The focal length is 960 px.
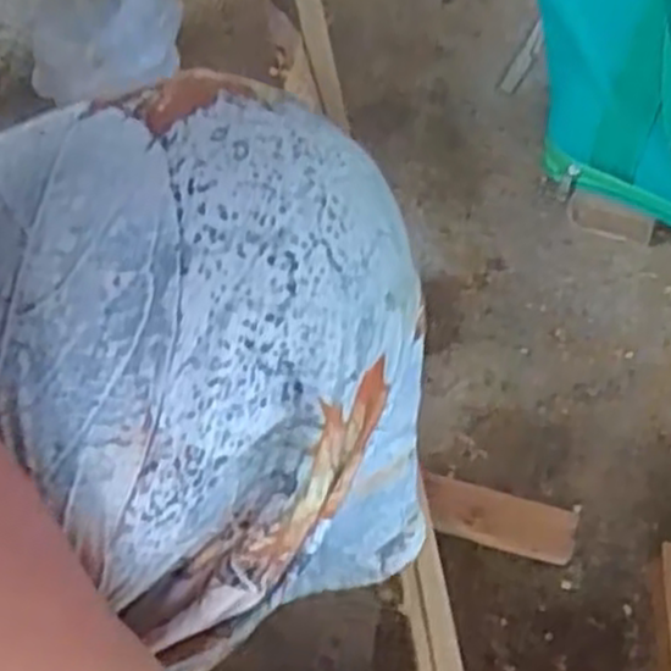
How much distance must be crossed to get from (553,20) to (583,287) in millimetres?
208

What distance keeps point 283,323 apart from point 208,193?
0.126ft

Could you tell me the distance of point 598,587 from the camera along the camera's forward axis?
0.593m

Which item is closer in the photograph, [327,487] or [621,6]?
[327,487]

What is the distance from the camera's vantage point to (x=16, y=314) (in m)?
0.269

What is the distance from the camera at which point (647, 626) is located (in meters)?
0.577

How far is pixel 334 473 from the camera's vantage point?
12.68 inches

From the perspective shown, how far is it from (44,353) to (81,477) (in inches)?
1.38

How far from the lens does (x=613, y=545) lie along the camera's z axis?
60.8 centimetres

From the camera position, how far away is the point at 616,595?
588mm

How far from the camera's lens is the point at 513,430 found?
2.193 ft

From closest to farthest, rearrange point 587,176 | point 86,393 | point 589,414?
point 86,393 < point 589,414 < point 587,176

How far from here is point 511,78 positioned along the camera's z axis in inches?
35.08

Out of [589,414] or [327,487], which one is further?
[589,414]

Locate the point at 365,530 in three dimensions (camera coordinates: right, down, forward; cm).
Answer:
(1.5, 8.7, 43.0)

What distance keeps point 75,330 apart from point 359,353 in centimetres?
7.6

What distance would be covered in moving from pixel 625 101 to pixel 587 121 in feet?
0.127

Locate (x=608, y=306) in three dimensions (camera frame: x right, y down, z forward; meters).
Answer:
(0.211, -0.022, 0.719)

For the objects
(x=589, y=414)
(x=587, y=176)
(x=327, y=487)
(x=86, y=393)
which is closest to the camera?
(x=86, y=393)

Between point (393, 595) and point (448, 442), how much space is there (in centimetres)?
16.5

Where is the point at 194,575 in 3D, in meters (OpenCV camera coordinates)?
(-0.043, 0.077, 0.317)

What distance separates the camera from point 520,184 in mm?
805

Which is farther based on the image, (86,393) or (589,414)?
(589,414)
